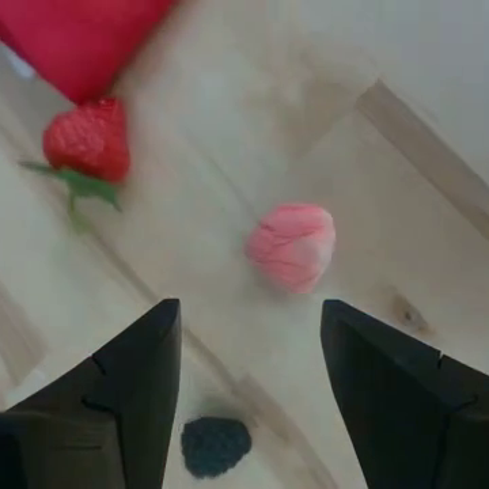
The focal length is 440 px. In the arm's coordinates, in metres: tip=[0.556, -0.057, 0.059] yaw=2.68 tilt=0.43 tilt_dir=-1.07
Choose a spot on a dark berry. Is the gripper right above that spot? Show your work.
Dark berry: pixel (215, 446)
Going straight down, the gripper lands at: (296, 285)
Offset right in the image: about -0.029 m
Offset up in the image: about -0.065 m
Image right, in the arm's axes = (cos(yaw), sin(yaw)) = (cos(2.68), sin(2.68)) = (-0.895, 0.445)
Image up, in the arm's axes = (-sin(yaw), cos(yaw)) = (-0.445, -0.895)
Move = offset right * image right + offset up * image up = -0.029 * (-0.895, 0.445) + (-0.065) * (-0.445, -0.895) = (0.055, 0.045) m
New position = tip + move = (0.556, -0.057) + (0.055, 0.045) = (0.611, -0.012) m
Length of the move = sqrt(0.055^2 + 0.045^2) = 0.071 m
Lined up (within 0.02 m)? 0.071 >= 0.02, so no
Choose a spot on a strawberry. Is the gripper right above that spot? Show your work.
Strawberry: pixel (90, 139)
Going straight down, the gripper lands at: (296, 285)
Offset right in the image: about -0.073 m
Offset up in the image: about 0.051 m
Image right, in the arm's axes = (cos(yaw), sin(yaw)) = (cos(2.68), sin(2.68)) = (-0.895, 0.445)
Image up, in the arm's axes = (-sin(yaw), cos(yaw)) = (-0.445, -0.895)
Move = offset right * image right + offset up * image up = -0.073 * (-0.895, 0.445) + 0.051 * (-0.445, -0.895) = (0.043, -0.078) m
New position = tip + move = (0.556, -0.057) + (0.043, -0.078) = (0.599, -0.135) m
Length of the move = sqrt(0.043^2 + (-0.078)^2) = 0.089 m
Lined up (within 0.02 m)? 0.089 >= 0.02, so no
